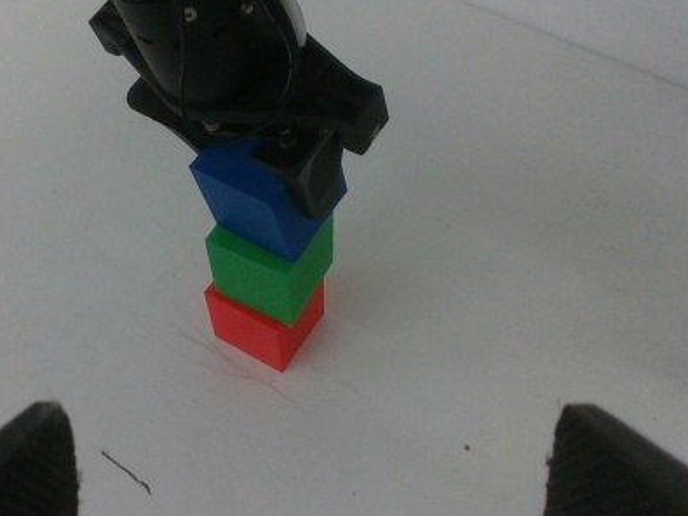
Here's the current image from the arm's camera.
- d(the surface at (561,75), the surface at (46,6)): 422 millimeters.
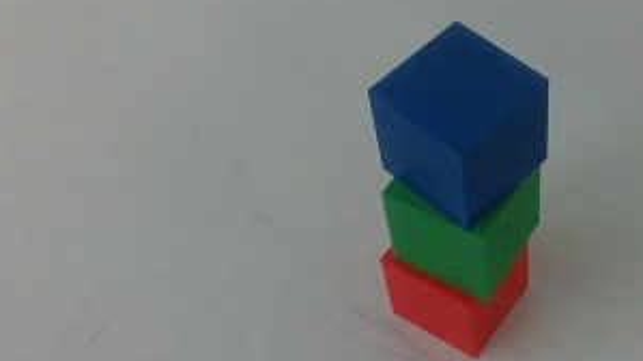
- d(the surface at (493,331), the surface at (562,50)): 188 millimeters.
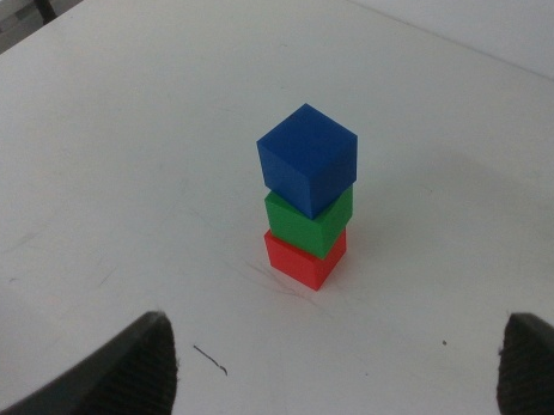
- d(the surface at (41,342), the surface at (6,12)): 509 millimeters.
